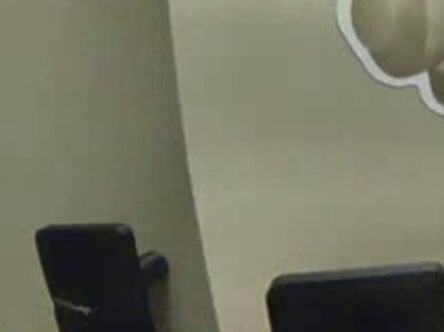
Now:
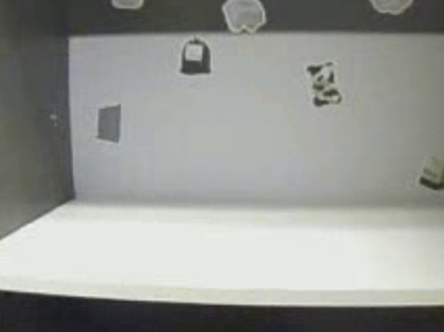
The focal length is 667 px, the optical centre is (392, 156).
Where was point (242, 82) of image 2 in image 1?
hidden
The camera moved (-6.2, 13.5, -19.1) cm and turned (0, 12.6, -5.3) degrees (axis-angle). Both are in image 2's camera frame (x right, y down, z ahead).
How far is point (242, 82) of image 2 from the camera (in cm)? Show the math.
Same point in image 1: hidden, so can't triangulate
Depth by eye ~ 69.6 cm
